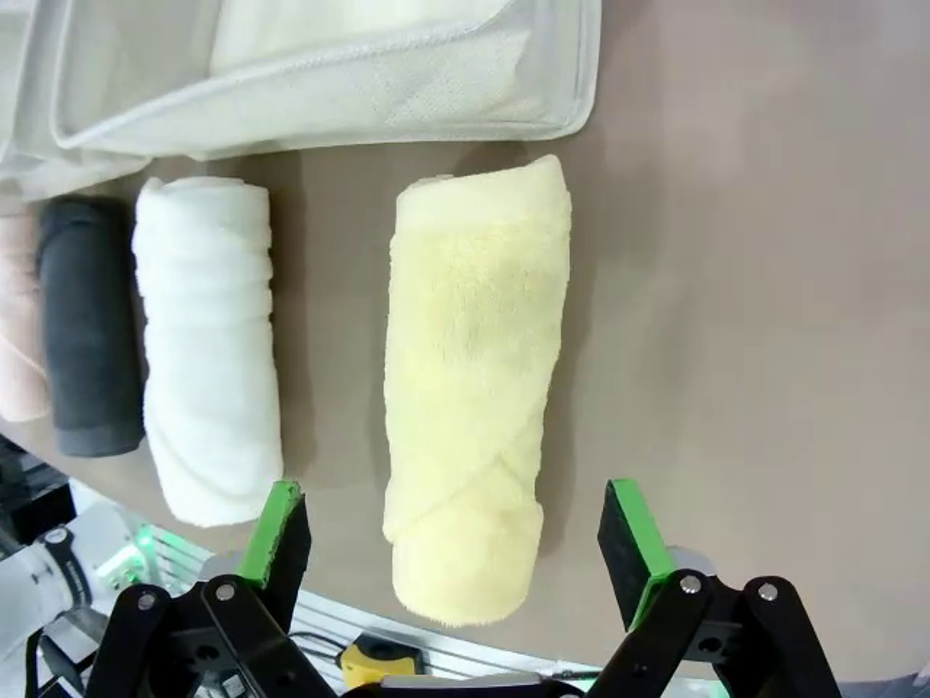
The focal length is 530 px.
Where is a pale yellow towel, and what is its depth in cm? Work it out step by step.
Position in the image: (472, 365)
Edges: (383, 385), (549, 393)
Size in pixels = sqrt((549 - 383)^2 + (393 - 385)^2) = 166 px
Actual size ≈ 7.4 cm
Distance = focal length * actual size / size in pixels = 530 * 7.4 / 166 = 23.6 cm
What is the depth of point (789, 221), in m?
0.22
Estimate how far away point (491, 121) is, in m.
0.21
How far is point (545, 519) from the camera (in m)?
0.29
